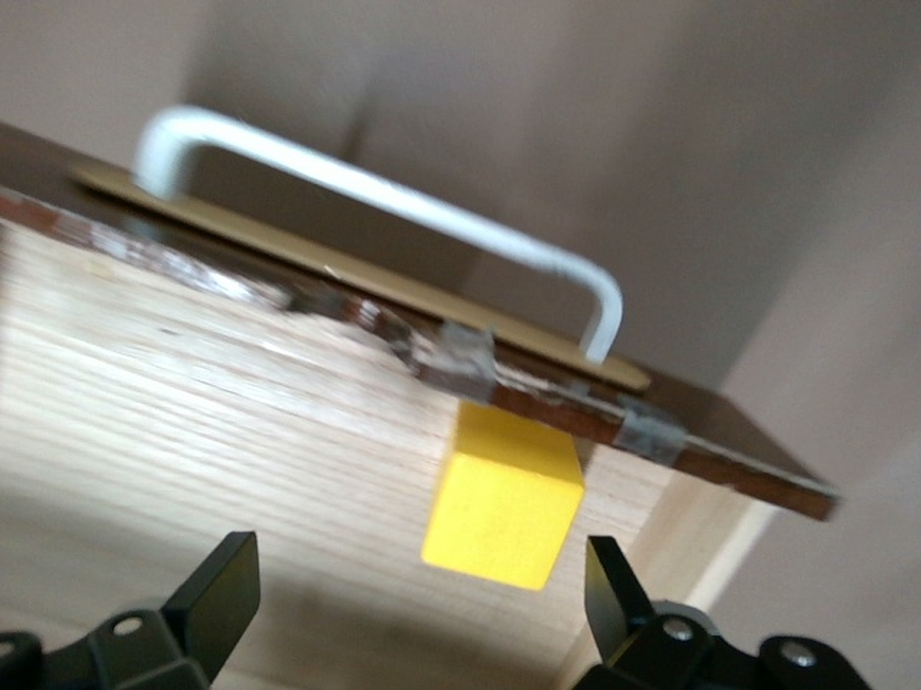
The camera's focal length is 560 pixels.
> Determine whether the gripper is lined up with the block to a tolerance of 1 cm. (yes/no)
No
> how much to move the arm left or right and up or down so it lines up with the white handle
In centimetres, please.
7.9 cm left, then 12.6 cm up
> Compute the distance along the gripper's forward axis from the finger tips to the white handle. In centimetres, please.
About 2.5 cm
> what depth is the block at
In centimetres, please.
About 20.0 cm
